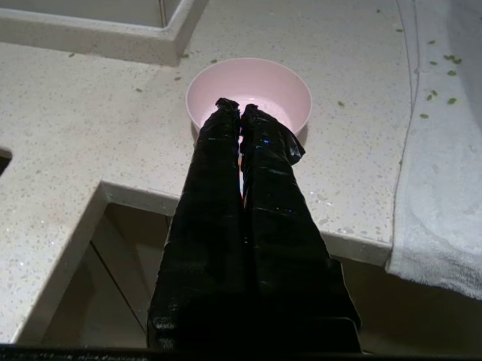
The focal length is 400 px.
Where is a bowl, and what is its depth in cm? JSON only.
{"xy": [259, 79], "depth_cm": 43.4}
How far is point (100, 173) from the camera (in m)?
0.402
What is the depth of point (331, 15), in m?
0.555
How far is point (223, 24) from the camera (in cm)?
55.3
